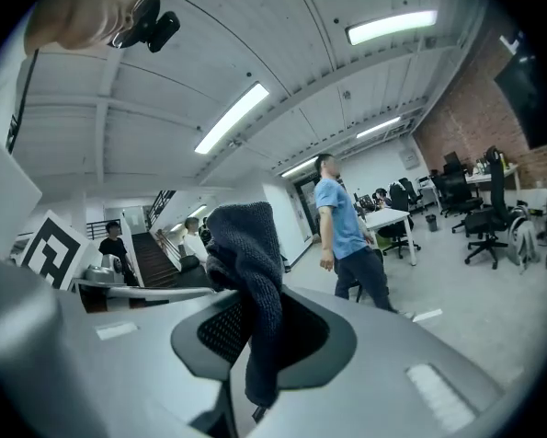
3D dist point (181,179) to point (180,159) (m)	0.7
point (180,159) camera depth (m)	2.2
range to point (310,102) (m)	1.9
viewer distance to point (181,179) (m)	2.7
